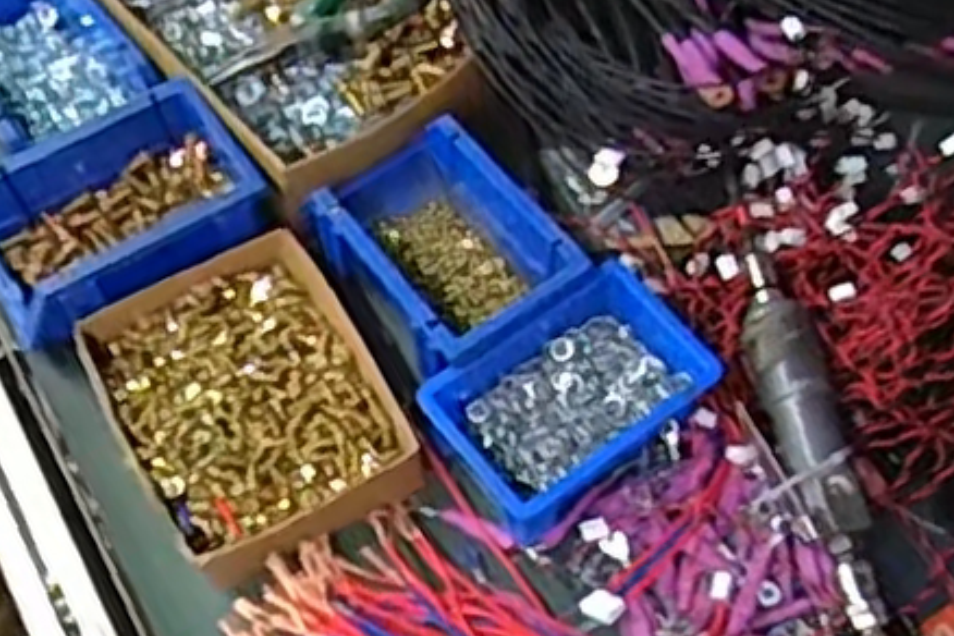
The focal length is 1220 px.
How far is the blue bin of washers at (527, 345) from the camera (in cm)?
68.9
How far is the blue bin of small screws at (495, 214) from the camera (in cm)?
72.4
